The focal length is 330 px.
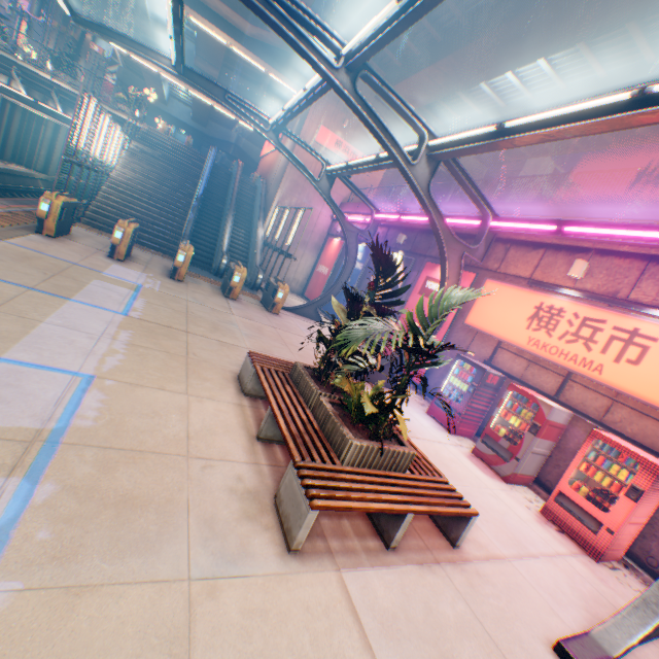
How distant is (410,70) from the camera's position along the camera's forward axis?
18.3 m

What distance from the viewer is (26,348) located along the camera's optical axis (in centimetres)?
465

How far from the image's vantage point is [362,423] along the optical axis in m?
4.80

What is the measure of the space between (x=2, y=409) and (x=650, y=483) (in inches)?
366

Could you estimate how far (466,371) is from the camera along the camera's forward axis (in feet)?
30.6

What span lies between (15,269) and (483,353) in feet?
39.5

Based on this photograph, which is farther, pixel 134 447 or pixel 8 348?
pixel 8 348

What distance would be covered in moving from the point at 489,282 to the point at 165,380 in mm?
9464

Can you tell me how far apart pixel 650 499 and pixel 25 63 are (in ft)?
105

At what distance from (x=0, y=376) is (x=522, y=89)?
23.1 m

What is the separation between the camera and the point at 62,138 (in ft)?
93.8

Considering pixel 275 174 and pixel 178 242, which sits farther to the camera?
pixel 275 174

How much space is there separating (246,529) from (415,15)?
740 cm

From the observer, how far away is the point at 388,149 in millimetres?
8109

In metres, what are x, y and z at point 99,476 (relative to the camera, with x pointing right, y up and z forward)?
(-2.27, -1.45, 3.25)

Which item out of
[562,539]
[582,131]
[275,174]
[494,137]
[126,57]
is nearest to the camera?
[582,131]

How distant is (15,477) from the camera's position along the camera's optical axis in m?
2.89

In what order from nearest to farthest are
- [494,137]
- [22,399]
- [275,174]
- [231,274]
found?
[22,399] → [494,137] → [231,274] → [275,174]

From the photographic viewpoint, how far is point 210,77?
29500 mm

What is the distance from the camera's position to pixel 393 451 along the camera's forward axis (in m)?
4.52

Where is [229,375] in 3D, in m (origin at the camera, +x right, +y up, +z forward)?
(-2.02, -0.92, 6.62)

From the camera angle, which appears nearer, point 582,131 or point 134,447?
point 134,447

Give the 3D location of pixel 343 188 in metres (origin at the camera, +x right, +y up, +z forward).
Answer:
(0.96, 9.73, 22.81)
